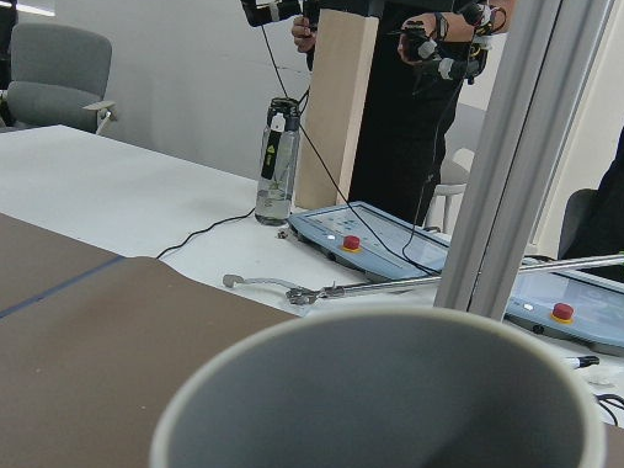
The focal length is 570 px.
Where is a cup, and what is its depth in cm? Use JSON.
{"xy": [414, 446], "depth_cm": 15.7}
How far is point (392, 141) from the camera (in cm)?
150.8
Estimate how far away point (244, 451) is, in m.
0.130
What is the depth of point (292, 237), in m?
1.079
